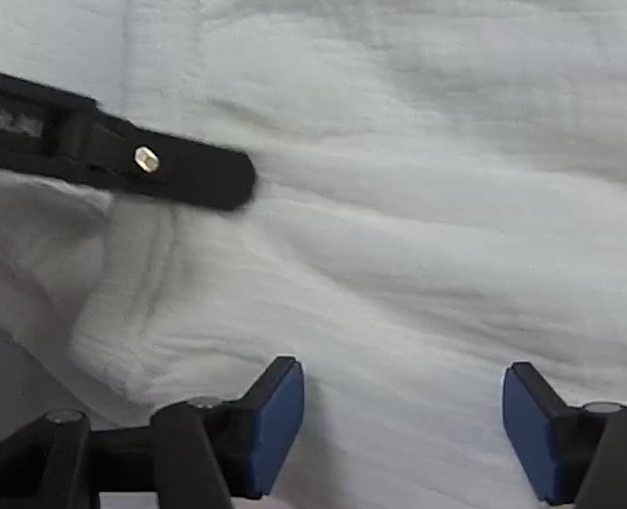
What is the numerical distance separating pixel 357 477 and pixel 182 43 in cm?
14.2

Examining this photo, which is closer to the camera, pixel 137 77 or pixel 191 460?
pixel 191 460

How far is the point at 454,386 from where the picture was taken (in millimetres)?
145

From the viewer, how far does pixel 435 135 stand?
0.164 meters

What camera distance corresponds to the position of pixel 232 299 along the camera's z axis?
158mm

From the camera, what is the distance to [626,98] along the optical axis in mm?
158

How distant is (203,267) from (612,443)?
0.108 meters

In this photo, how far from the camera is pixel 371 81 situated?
0.597 ft

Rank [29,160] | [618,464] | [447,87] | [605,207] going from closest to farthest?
1. [618,464]
2. [29,160]
3. [605,207]
4. [447,87]

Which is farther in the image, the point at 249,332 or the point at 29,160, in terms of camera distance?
the point at 249,332

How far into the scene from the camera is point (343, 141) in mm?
166

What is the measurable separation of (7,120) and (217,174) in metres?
0.058

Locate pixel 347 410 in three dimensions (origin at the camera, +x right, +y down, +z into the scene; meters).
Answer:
(0.007, 0.036, 0.148)

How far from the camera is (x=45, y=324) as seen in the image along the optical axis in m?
0.221

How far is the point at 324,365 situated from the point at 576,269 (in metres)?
0.063

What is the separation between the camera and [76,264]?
0.206 m

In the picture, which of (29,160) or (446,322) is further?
(446,322)

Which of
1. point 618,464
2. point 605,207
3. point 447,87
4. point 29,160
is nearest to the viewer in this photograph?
point 618,464

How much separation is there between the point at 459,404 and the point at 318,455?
1.38 inches

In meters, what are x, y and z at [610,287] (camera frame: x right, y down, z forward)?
(0.067, 0.008, 0.138)

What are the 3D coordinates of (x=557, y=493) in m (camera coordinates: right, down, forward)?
(0.037, 0.038, 0.092)

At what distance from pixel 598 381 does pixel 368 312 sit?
0.057 meters

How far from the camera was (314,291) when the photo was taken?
157mm
